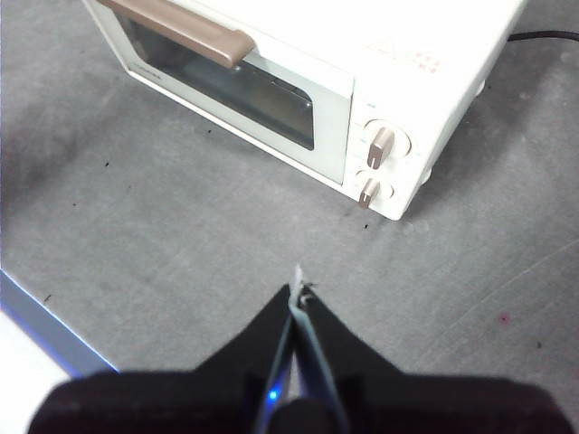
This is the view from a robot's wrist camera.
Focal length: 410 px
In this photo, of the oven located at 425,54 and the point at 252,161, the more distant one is the point at 252,161.
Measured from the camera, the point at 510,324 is 38.8cm away.
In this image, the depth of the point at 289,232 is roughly 43.2cm.
